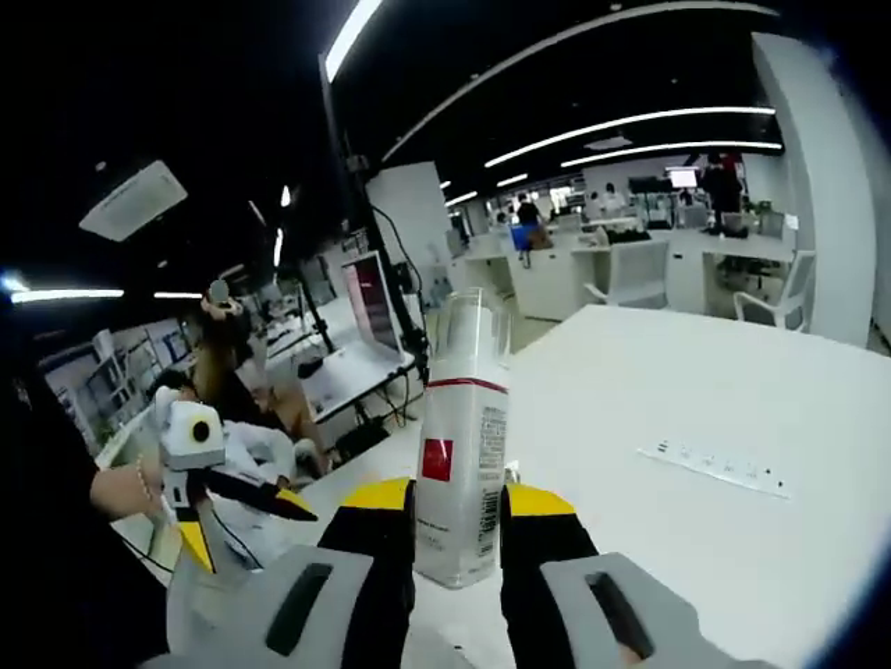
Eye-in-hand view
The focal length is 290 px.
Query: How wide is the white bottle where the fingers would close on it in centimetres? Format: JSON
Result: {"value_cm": 3.1}
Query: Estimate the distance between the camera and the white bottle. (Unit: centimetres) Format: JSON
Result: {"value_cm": 9.7}
